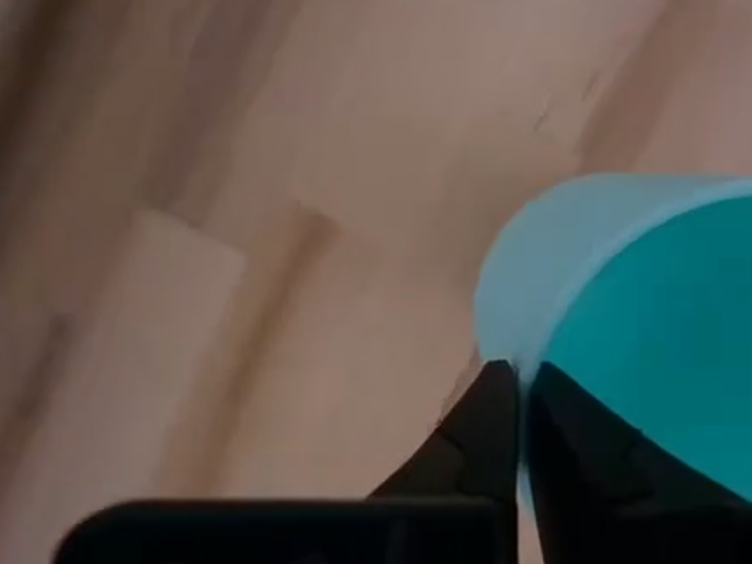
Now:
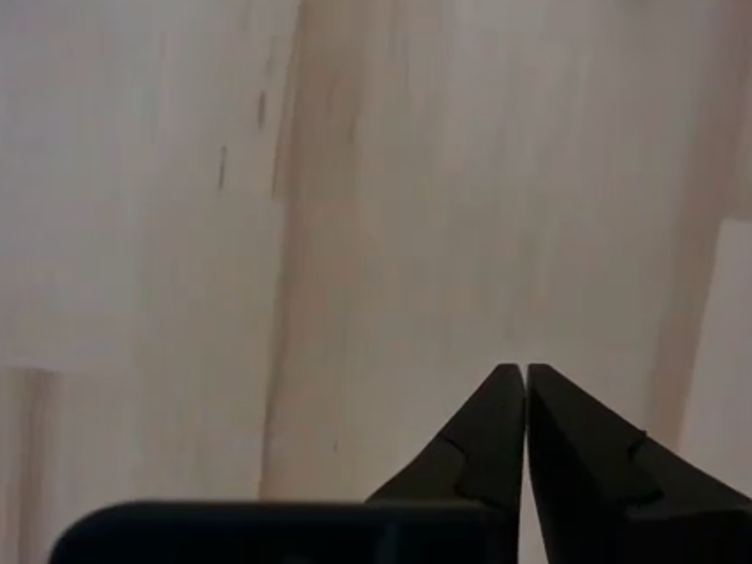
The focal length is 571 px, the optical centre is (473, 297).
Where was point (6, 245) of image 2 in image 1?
[340, 103]
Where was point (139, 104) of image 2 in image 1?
[497, 33]
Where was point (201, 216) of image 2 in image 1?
[506, 143]
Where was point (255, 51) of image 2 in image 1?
[602, 31]
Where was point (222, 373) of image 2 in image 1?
[469, 274]
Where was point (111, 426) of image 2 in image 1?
[362, 285]
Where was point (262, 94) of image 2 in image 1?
[594, 66]
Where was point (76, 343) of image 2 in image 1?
[363, 207]
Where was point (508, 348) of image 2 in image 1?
hidden
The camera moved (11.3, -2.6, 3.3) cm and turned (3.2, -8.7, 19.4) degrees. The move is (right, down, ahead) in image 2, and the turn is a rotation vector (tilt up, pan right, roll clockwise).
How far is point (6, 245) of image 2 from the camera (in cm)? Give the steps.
Same point in image 1: (340, 103)
Lens distortion: small
With the camera's turn undone = (340, 103) rotated by (-3.2, 8.7, -19.4) degrees = (380, 181)
Disparity in x = 380 − 6 = 374 px
Pixels from centre = 380 − 473 = -93 px
Depth = (focal length × move right − pixels from centre × move ahead) / disparity = (571 × 11.3 − (-93) × 3.3) / 374 = (6452.3 − (-306.9)) / 374 = 6759.2 / 374 = 18.1 cm
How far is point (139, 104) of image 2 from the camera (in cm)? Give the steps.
Same point in image 1: (497, 33)
Lens distortion: small
With the camera's turn undone = (497, 33) rotated by (-3.2, 8.7, -19.4) degrees = (499, 61)
Disparity in x = 499 − 139 = 360 px
Pixels from centre = 499 − 473 = 26 px
Depth = (focal length × move right − pixels from centre × move ahead) / disparity = (571 × 11.3 − 26 × 3.3) / 360 = (6452.3 − 85.8) / 360 = 6366.5 / 360 = 17.7 cm
